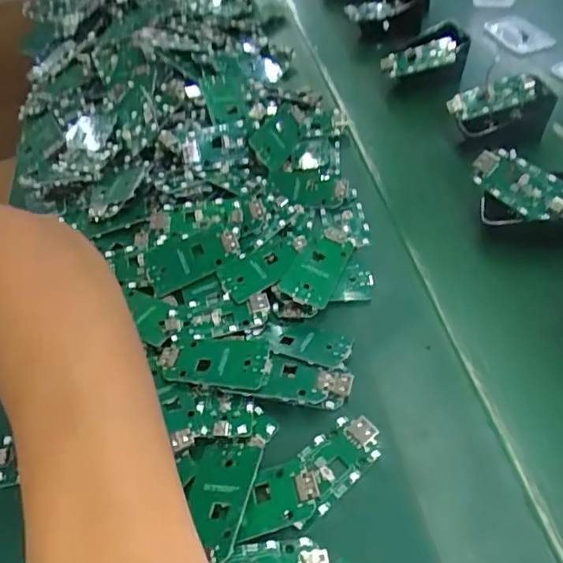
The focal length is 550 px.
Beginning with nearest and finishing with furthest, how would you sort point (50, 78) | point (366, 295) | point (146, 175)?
point (366, 295) < point (146, 175) < point (50, 78)

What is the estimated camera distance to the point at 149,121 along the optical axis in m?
0.42

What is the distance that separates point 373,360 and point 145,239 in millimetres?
179

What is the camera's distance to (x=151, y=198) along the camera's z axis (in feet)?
1.33

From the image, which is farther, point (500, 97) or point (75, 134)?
point (75, 134)

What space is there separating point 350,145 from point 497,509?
29.1cm

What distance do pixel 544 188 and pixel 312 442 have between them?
0.22m

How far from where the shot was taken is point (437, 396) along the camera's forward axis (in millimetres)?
297

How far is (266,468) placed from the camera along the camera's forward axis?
27.8 centimetres

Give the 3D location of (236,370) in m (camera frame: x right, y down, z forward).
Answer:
(-0.025, 0.050, 0.304)

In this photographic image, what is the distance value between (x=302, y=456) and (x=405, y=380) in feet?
0.23

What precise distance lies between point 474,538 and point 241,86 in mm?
349

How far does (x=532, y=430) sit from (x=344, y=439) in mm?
196

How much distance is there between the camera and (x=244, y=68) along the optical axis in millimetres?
483

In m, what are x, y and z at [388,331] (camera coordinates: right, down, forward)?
(0.063, 0.030, 0.325)

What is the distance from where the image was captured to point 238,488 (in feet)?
0.88

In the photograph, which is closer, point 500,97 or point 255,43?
point 500,97

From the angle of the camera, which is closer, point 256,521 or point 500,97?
point 256,521

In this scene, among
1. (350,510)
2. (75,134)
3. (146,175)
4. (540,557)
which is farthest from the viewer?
(75,134)

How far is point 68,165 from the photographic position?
1.471 feet

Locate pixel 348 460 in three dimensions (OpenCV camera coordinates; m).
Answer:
(0.034, 0.091, 0.279)

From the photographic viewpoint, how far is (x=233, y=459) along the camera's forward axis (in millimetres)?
283

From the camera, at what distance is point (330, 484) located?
0.27m
